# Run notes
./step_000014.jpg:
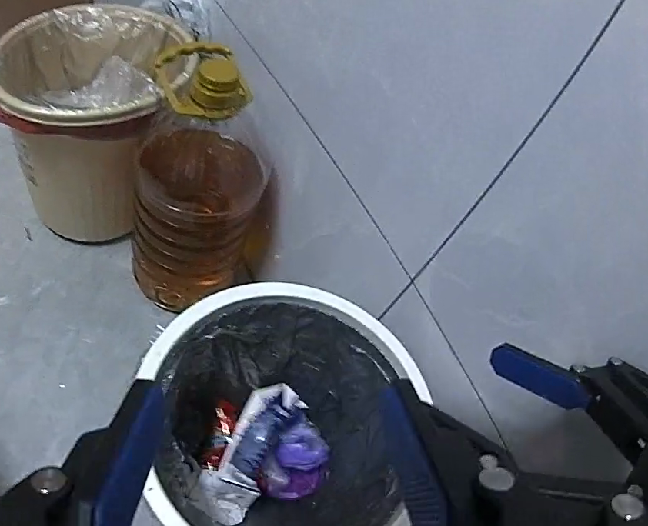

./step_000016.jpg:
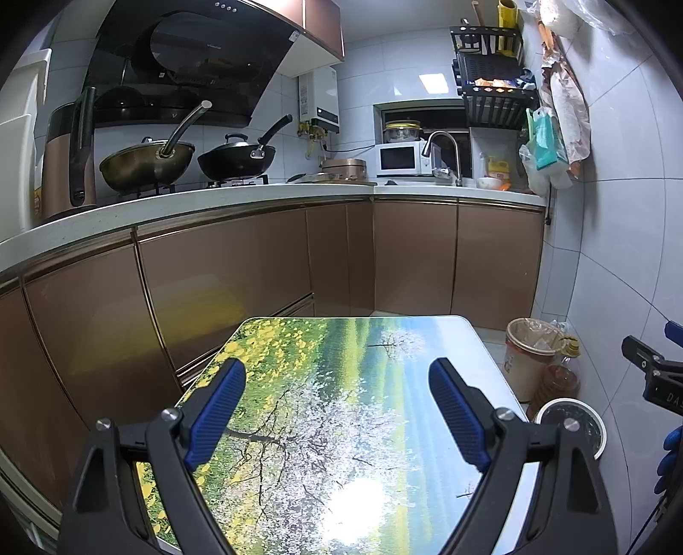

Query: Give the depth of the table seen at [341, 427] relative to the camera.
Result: 338 millimetres
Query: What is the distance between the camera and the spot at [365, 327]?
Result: 611 millimetres
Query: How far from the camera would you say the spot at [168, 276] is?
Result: 464 millimetres
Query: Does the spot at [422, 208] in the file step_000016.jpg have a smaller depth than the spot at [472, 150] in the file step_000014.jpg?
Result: no
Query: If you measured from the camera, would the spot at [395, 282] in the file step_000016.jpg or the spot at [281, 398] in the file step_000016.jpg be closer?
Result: the spot at [281, 398] in the file step_000016.jpg
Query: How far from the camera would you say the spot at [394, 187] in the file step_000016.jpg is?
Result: 1246 millimetres
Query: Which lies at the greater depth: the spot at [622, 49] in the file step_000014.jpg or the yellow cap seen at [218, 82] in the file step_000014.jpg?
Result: the yellow cap seen at [218, 82] in the file step_000014.jpg
